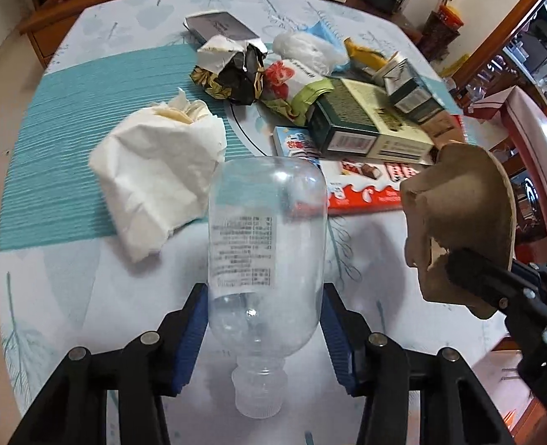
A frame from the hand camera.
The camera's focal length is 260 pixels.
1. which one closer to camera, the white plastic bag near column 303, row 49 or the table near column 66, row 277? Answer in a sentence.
Of the two, the white plastic bag near column 303, row 49 and the table near column 66, row 277, the one nearest the camera is the table.
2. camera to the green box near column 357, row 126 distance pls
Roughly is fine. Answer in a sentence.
From the look of it, the green box near column 357, row 126 is 18 centimeters from the camera.
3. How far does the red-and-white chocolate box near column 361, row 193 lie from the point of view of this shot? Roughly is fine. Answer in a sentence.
In camera coordinates, the red-and-white chocolate box near column 361, row 193 has a depth of 20 centimeters.
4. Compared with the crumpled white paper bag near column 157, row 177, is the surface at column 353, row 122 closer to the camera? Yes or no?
no
